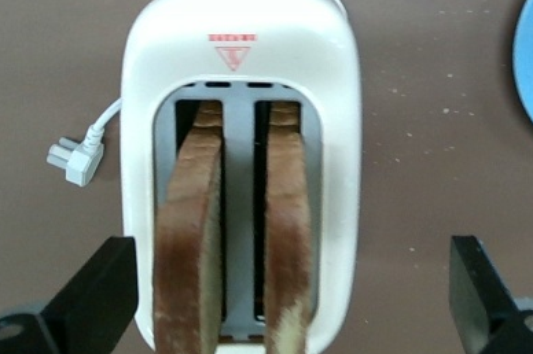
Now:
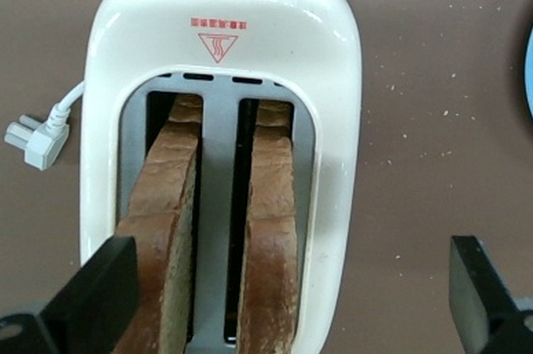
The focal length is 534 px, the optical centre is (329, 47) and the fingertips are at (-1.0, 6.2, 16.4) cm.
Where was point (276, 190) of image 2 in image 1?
[290, 173]
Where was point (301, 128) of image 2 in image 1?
[309, 123]
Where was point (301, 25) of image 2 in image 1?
[303, 34]
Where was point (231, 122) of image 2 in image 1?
[249, 123]
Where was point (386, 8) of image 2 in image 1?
[383, 18]
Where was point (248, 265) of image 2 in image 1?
[269, 233]
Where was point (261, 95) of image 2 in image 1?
[273, 97]
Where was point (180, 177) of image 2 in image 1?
[208, 169]
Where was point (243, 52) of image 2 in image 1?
[255, 61]
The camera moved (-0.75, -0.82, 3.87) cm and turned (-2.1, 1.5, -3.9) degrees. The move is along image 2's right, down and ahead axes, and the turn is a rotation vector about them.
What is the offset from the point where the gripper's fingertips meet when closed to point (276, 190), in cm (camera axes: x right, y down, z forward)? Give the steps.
Match in image 1: (290, 173)
Lens distortion: small
Without the rotation = (290, 173) rotated by (2.1, -1.5, 3.9) degrees = (269, 149)
Parallax in y = 149 - 190 = -41 px
Pixels from centre = 149 - 47 = 102 px
Depth = (focal length * move down - pixels from centre * move ahead) / parallax = (534 * (-0.82) - 102 * 3.87) / (-41) = (-437.88 - 394.74) / (-41) = -832.62 / (-41) = 20.3 cm
Right of the camera = (x - centre x) * depth / focal length = (276 - 329) * 20.3 / 534 = -2.0 cm
Down from the camera = (y - centre y) * depth / focal length = (190 - 47) * 20.3 / 534 = 5.4 cm
From the fingertips = (right, down, depth) - fingertips = (-2.0, 5.4, 20.3) - (-1.0, 6.2, 16.4) = (-1.0, -0.8, 3.9) cm
Between the fingers? no
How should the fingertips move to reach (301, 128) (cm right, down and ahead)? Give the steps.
Match in image 1: (309, 123)
Lens distortion: small
Without the rotation = (309, 123) rotated by (2.1, -1.5, 3.9) degrees = (291, 101)
Parallax in y = 101 - 128 = -27 px
Pixels from centre = 101 - 47 = 54 px
Depth = (focal length * move down - pixels from centre * move ahead) / parallax = (534 * (-0.82) - 54 * 3.87) / (-27) = (-437.88 - 208.98) / (-27) = -646.86 / (-27) = 24.0 cm
Right of the camera = (x - centre x) * depth / focal length = (301 - 329) * 24.0 / 534 = -1.3 cm
Down from the camera = (y - centre y) * depth / focal length = (128 - 47) * 24.0 / 534 = 3.6 cm
From the fingertips = (right, down, depth) - fingertips = (-1.3, 3.6, 24.0) - (-1.0, 6.2, 16.4) = (-0.3, -2.6, 7.6) cm
Between the fingers? no
